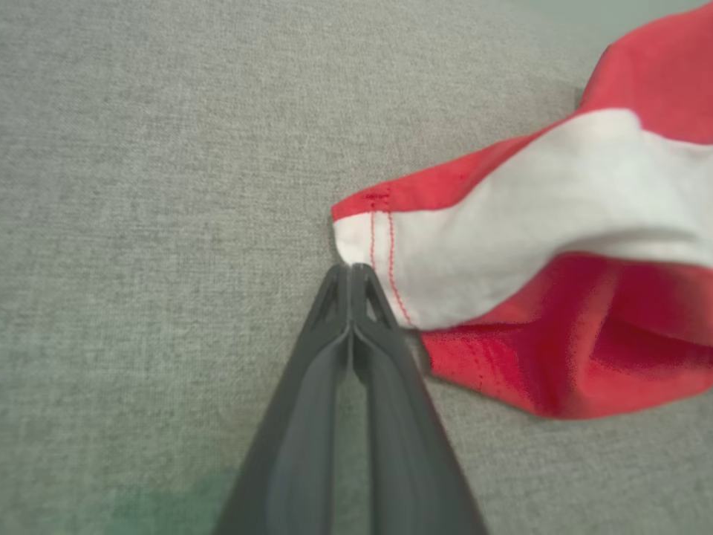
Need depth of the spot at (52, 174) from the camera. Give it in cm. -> 9.4 cm
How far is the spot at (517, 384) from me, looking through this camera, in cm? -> 10.2 cm
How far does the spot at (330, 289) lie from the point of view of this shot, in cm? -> 9.1 cm
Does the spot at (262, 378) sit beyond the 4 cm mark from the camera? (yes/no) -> yes
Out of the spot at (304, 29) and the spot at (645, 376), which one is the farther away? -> the spot at (304, 29)
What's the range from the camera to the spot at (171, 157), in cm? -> 10.7 cm
